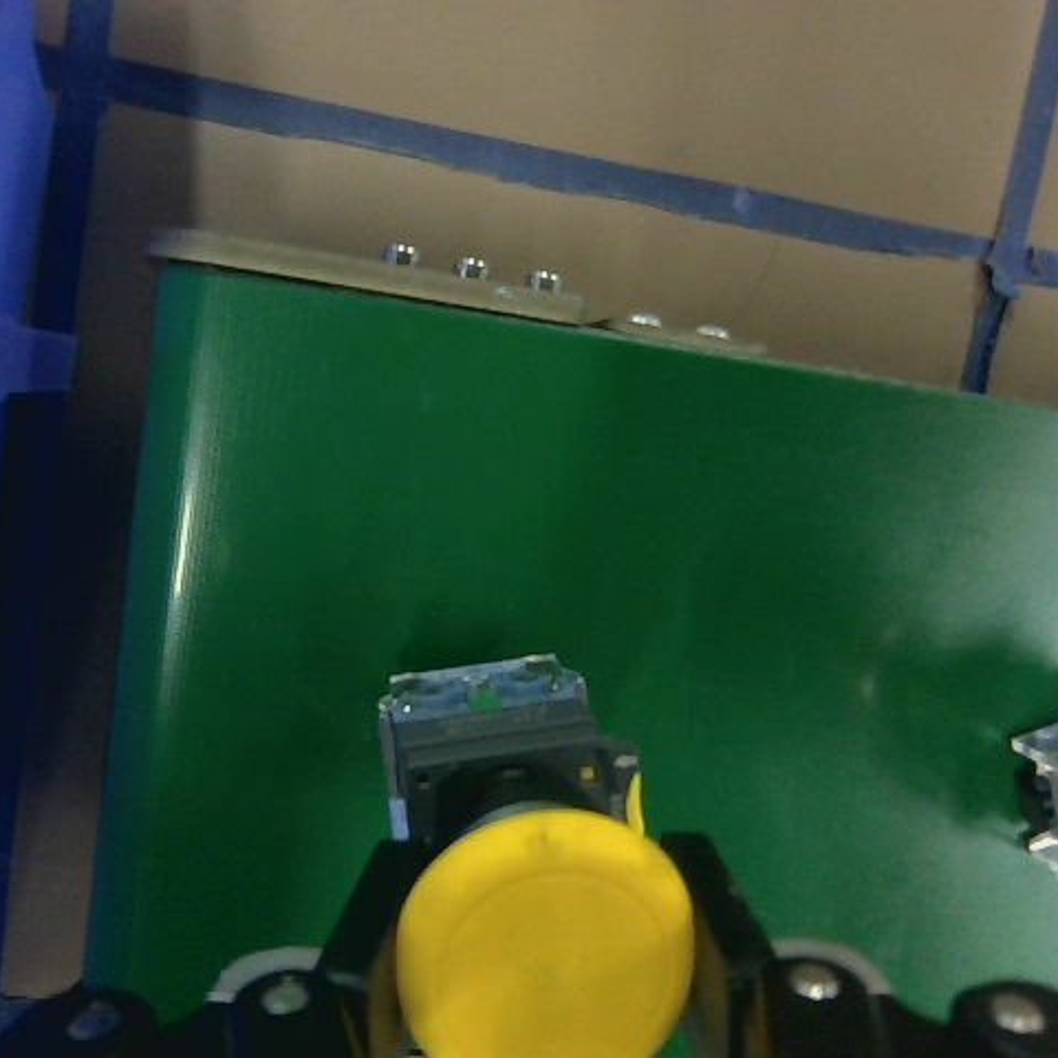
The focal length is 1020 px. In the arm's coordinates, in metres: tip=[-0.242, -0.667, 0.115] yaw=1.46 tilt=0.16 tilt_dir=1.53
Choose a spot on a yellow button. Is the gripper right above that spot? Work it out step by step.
Yellow button: at (543, 926)
Going straight down, the gripper lands at: (534, 899)
Gap right in the image ≈ -0.008 m
Gap up in the image ≈ 0.015 m (measured parallel to the ground, though from here the point appears below the landing spot)
Image right, in the arm's axes = (cos(yaw), sin(yaw)) = (cos(1.46), sin(1.46)) = (0.111, 0.994)
Image up, in the arm's axes = (-sin(yaw), cos(yaw)) = (-0.994, 0.111)
Move = gap right * image right + gap up * image up = -0.008 * (0.111, 0.994) + 0.015 * (-0.994, 0.111) = (-0.016, -0.006) m
Goal = tip + move = (-0.242, -0.667) + (-0.016, -0.006) = (-0.258, -0.673) m
Distance to move = sqrt((-0.016)^2 + (-0.006)^2) = 0.017 m
Lined up (within 0.02 m)? 0.017 < 0.02, so yes
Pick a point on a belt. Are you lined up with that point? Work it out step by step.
Belt: at (671, 574)
Going straight down, the gripper lands at: (534, 899)
Gap right in the image ≈ 0.038 m
Gap up in the image ≈ 0.044 m
Image right, in the arm's axes = (cos(yaw), sin(yaw)) = (cos(1.46), sin(1.46)) = (0.111, 0.994)
Image up, in the arm's axes = (-sin(yaw), cos(yaw)) = (-0.994, 0.111)
Move = gap right * image right + gap up * image up = 0.038 * (0.111, 0.994) + 0.044 * (-0.994, 0.111) = (-0.040, 0.043) m
Goal = tip + move = (-0.242, -0.667) + (-0.040, 0.043) = (-0.282, -0.624) m
Distance to move = sqrt((-0.040)^2 + 0.043^2) = 0.059 m
Lined up (within 0.02 m)? 0.059 >= 0.02, so no
